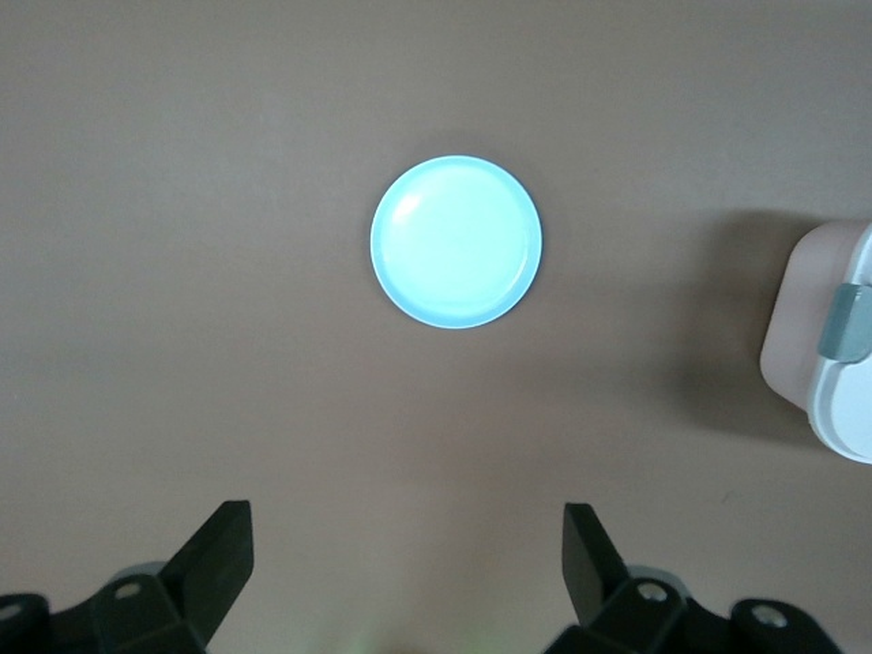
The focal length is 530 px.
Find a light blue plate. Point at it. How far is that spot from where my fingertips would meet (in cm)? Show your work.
Where the fingertips would meet: pixel (407, 532), depth ≈ 16.4 cm
Light blue plate: pixel (455, 245), depth ≈ 58.6 cm
Forward = object depth - fingertip depth = 58.6 - 16.4 = 42.2 cm
Right of the fingertips ≈ 2.8 cm
Down from the fingertips ≈ -15.9 cm
Straight-line distance = √(forward² + right² + down²) = √(42.2² + 2.8² + (-15.9)²) = 45.2 cm
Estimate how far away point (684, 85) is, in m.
0.55
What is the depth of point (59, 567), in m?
0.69
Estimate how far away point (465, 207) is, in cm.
57.9
